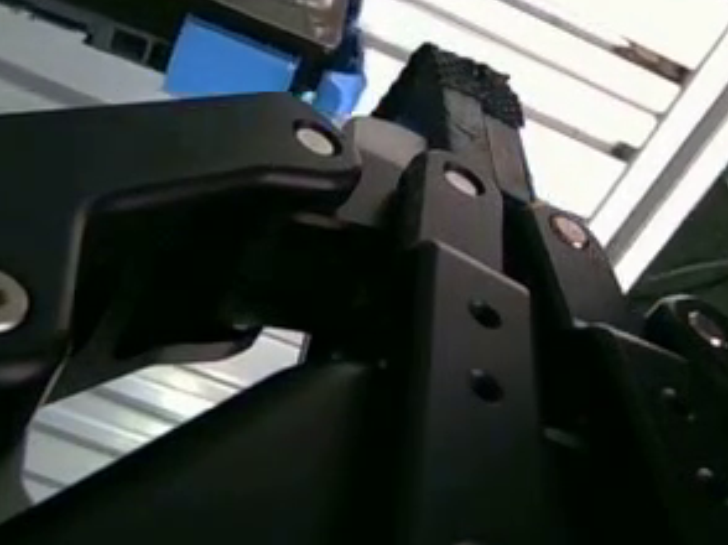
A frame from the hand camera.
What is the depth value of the spot at 107,256 (metres)?
0.093
Does the spot at 229,422 or the spot at 573,244 sit farther from the camera?
spot at 573,244
The spot at 714,149 vs the spot at 199,204: is the first one farther from the camera? Return a boolean.
True
Guess how far the spot at 243,26 is from the lens. Answer in metres.
0.211
Depth of the spot at 122,18 from the viewer (metres)?
0.212
Tell me how far it is between the spot at 107,256 and the spot at 243,26. Answer in metres.
0.129
